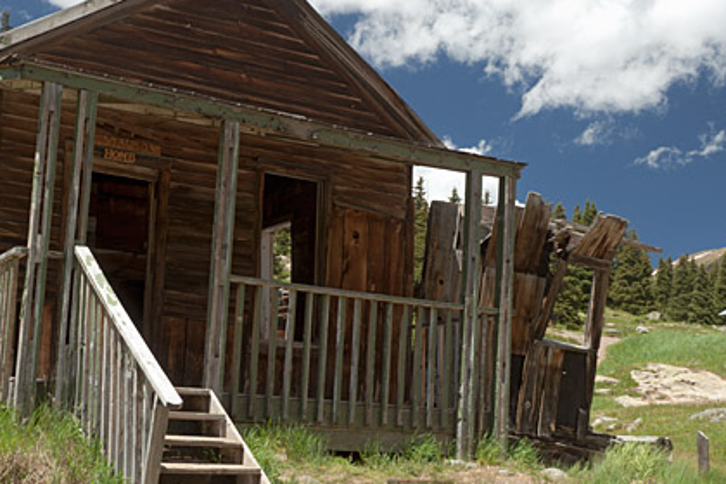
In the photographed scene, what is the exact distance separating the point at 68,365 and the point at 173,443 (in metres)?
1.37

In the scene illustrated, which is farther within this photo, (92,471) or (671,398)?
(671,398)

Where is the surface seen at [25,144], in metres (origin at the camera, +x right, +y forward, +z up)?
(-3.63, 10.21, 1.05)

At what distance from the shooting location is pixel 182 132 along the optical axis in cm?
1128

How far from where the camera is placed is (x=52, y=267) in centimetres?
1013

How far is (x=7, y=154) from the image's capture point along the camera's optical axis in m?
10.1

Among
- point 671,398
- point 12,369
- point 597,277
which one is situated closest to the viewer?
point 12,369

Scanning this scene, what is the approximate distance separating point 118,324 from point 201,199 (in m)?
4.67

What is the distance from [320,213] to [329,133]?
2.39 meters

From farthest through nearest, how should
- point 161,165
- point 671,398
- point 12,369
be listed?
point 671,398 > point 161,165 > point 12,369

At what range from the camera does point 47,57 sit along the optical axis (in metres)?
10.9

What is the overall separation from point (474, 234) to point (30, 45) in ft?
17.5

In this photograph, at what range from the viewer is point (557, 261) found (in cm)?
1316

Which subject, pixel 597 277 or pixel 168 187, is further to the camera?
pixel 597 277

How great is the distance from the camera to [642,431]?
23471 millimetres

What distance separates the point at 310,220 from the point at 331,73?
80.2 inches

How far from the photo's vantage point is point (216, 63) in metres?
12.1

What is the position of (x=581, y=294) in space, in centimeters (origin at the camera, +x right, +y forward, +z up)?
(1314, 5886, -321)

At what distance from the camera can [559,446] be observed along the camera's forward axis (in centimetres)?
1224

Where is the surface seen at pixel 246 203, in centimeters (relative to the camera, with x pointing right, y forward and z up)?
(-141, 1157, 47)

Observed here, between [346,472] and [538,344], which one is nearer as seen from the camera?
[346,472]

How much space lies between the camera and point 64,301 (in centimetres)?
812

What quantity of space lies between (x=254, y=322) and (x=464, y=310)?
2.65 metres
